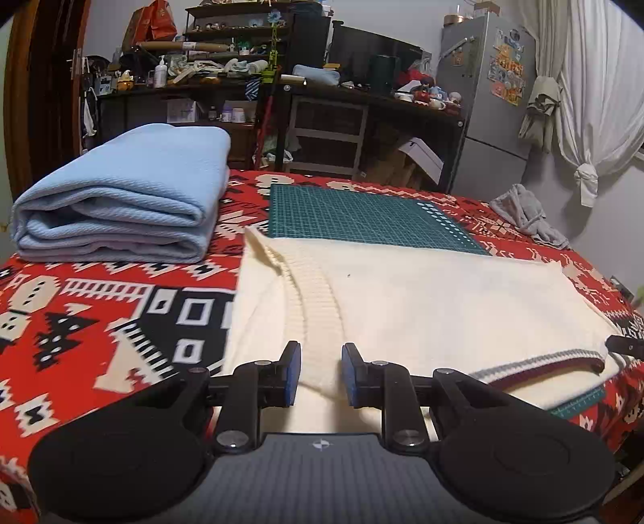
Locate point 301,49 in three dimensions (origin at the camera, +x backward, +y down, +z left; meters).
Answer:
(-1.158, -1.149, 0.101)

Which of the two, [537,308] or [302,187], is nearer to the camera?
[537,308]

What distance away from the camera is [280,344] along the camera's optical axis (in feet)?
0.588

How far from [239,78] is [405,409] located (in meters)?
1.660

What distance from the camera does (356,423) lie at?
14.3 cm

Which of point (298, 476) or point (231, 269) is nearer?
point (298, 476)

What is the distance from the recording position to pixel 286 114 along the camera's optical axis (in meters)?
1.300

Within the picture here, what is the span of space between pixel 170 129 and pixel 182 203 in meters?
0.256

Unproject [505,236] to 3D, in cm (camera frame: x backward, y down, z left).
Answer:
(-46.2, -8.1, -32.9)

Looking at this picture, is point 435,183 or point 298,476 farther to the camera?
point 435,183

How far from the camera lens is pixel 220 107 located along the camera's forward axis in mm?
1409

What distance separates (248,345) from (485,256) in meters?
0.289

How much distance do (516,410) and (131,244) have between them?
29.4 cm

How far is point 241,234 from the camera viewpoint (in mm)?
315

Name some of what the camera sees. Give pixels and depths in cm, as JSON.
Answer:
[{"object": "patterned red tablecloth", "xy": [101, 323], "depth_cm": 17.5}, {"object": "green cutting mat", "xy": [354, 218], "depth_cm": 40.0}, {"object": "cream sweater", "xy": [423, 306], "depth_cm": 22.2}, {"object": "folded blue garment", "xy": [125, 202], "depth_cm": 21.1}]

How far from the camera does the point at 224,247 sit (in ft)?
0.945

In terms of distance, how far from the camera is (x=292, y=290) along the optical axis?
220mm

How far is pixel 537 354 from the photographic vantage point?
7.48 inches
